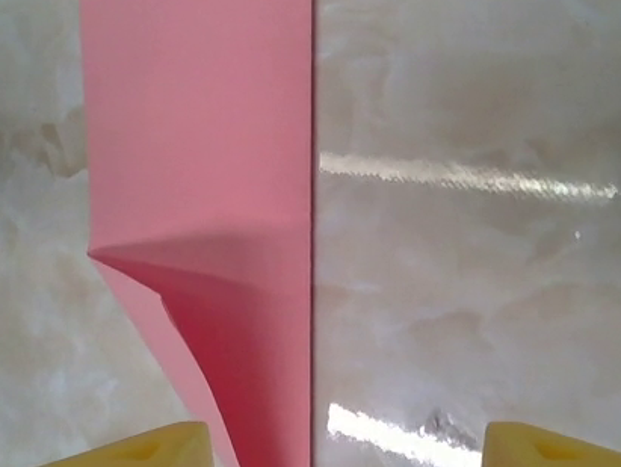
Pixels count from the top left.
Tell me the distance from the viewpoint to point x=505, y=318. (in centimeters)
14.0 cm
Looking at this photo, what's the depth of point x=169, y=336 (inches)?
8.0 in
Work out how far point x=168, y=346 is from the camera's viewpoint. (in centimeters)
20.4 cm
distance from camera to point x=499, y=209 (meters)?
0.138 m
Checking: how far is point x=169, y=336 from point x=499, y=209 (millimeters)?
119 mm
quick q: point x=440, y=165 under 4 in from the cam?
no
